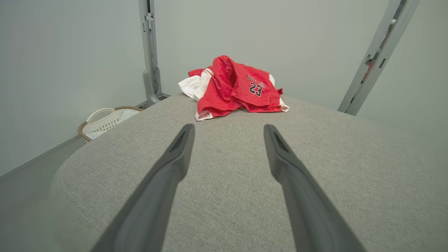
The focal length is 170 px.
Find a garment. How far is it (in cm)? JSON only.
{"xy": [240, 88], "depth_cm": 37.1}
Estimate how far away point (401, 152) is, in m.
0.316
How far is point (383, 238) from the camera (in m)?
0.186
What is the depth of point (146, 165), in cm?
24.5
